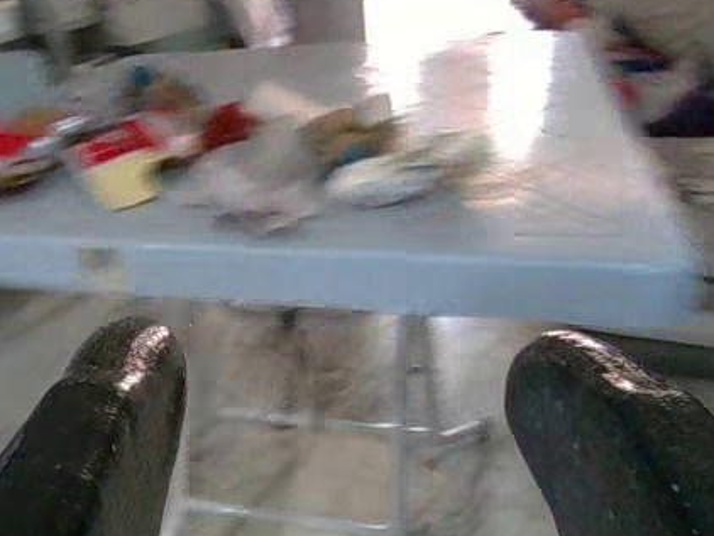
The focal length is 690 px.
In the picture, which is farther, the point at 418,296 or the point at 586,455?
the point at 418,296

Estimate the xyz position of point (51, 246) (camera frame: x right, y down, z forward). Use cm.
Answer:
(-20.5, -1.5, 44.8)

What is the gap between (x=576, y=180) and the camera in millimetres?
489

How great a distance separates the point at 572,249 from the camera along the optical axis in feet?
1.298

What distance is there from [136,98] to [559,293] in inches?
17.87

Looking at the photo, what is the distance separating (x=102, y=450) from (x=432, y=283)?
0.342 m

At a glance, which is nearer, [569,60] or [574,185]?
[574,185]

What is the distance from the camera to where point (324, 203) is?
18.59 inches

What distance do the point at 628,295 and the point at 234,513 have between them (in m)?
0.789

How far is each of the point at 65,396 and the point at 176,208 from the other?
0.433 meters

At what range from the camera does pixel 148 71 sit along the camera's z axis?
2.145 ft

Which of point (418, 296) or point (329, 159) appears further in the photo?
point (329, 159)

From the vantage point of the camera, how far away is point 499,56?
898mm

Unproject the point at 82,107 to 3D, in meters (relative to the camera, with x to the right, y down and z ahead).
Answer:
(-0.239, -0.139, 0.586)

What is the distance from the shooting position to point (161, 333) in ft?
0.355

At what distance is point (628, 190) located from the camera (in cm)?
46.8

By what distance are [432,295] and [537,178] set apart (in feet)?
0.483

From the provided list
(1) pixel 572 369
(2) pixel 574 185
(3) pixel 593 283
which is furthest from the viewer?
(2) pixel 574 185

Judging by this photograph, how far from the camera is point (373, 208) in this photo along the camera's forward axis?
1.520 ft

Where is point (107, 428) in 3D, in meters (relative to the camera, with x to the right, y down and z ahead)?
(-0.026, 0.016, 0.068)

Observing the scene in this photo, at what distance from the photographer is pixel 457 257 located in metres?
0.395

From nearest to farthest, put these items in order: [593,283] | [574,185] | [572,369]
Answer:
[572,369], [593,283], [574,185]

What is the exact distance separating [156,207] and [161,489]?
1.417 feet
